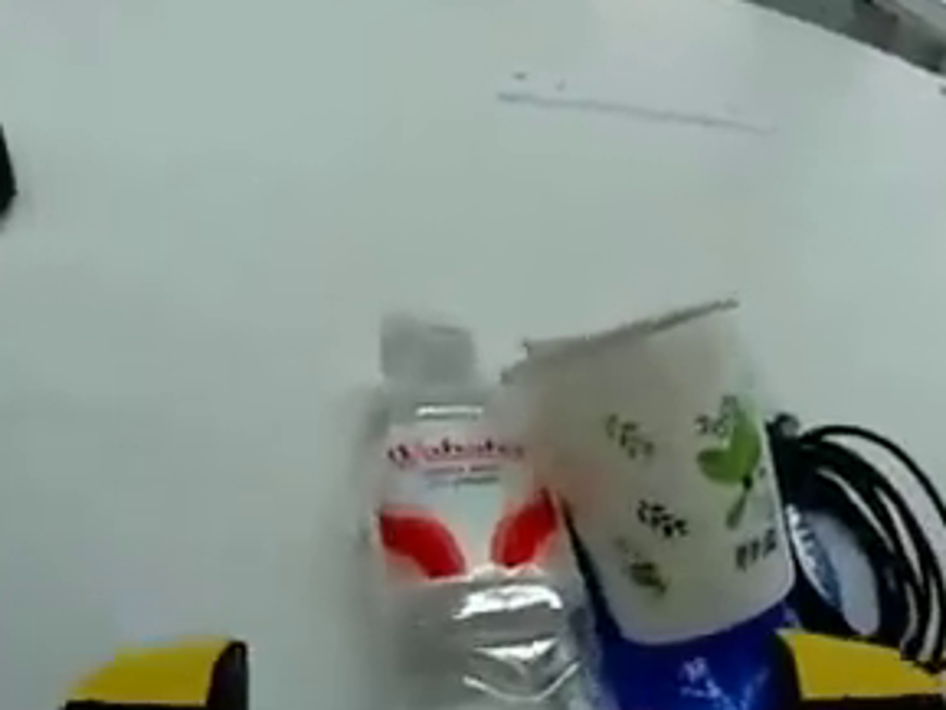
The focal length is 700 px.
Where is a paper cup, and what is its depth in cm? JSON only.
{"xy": [646, 420], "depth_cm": 16.3}
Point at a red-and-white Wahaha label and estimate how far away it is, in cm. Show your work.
Position in the image: (463, 508)
Edge pixels: (381, 494), (545, 494)
Size in the image = 545 − 381 = 164 px
Real size ≈ 4.2 cm
Depth = focal length × real size / size in the image = 700 × 4.2 / 164 = 17.9 cm
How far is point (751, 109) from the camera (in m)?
0.641
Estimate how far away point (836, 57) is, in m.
1.040
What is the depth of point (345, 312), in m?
0.289
